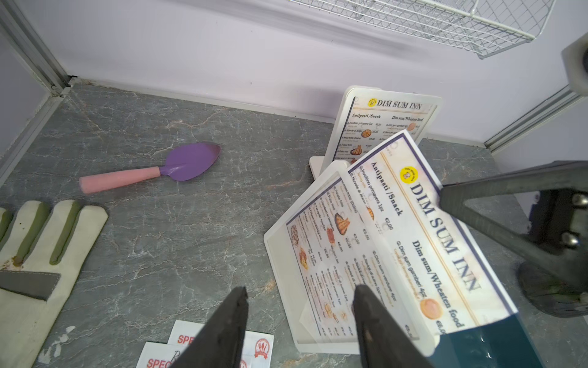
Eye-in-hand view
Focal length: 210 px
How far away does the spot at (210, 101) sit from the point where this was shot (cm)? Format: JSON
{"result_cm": 49.2}

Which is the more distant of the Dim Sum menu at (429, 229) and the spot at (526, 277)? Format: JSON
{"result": "spot at (526, 277)"}

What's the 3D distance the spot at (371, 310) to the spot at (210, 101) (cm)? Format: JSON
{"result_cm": 52.6}

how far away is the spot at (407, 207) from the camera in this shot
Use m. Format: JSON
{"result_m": 0.167}

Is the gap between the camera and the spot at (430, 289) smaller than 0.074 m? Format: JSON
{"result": false}

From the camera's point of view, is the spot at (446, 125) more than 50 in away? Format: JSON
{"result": false}

